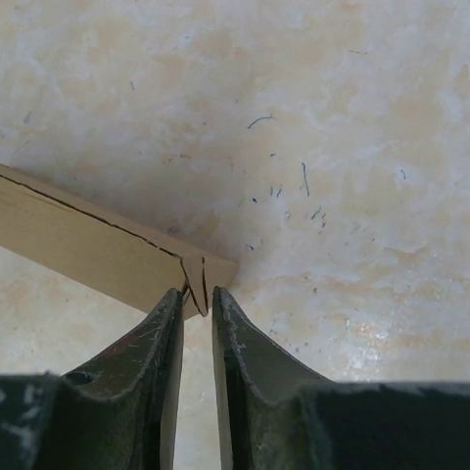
How far to go forward till I'm level with the box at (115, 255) in m? Number only.
0.029

State whether the box appears left or right of the gripper.
left

